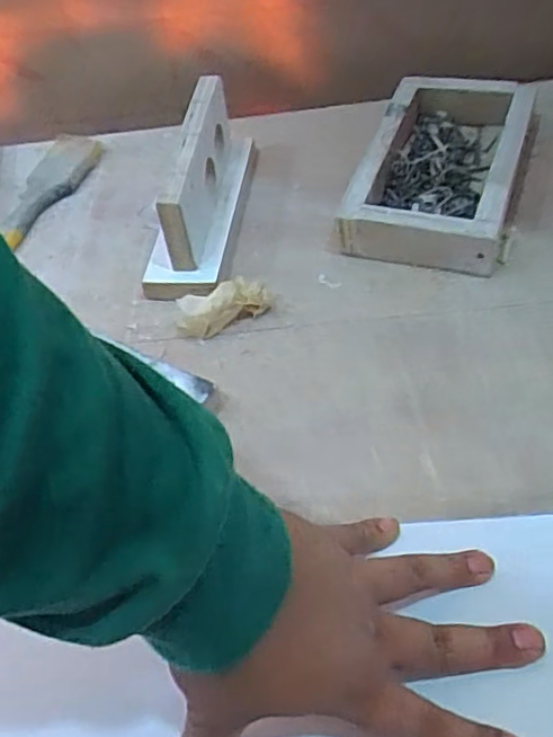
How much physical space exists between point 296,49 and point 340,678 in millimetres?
631

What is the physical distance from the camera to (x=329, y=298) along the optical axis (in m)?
0.52

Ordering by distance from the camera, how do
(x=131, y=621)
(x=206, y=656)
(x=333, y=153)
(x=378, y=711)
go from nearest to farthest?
(x=131, y=621)
(x=206, y=656)
(x=378, y=711)
(x=333, y=153)

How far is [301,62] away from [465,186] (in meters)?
0.27

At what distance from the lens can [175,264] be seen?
1.738ft

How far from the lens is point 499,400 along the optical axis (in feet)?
1.46

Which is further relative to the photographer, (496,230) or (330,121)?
(330,121)

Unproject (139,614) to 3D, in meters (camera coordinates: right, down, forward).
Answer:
(-0.044, 0.080, 0.229)

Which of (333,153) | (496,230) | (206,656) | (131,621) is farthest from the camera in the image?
(333,153)

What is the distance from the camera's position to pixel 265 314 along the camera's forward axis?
512 millimetres

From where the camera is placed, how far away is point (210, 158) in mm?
558

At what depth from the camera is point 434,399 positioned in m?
0.45

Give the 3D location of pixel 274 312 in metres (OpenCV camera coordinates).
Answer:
(-0.002, -0.041, 0.514)

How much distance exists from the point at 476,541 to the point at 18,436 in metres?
0.26

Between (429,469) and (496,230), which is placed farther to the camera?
(496,230)

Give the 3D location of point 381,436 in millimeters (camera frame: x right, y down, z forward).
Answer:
(65, 42, 439)

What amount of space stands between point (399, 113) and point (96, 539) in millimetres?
496

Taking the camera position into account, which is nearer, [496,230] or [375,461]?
[375,461]

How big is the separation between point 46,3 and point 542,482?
63.6 centimetres

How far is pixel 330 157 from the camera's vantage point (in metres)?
0.62

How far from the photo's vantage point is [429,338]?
1.606ft

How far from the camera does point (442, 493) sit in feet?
1.33

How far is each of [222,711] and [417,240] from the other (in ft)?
1.13
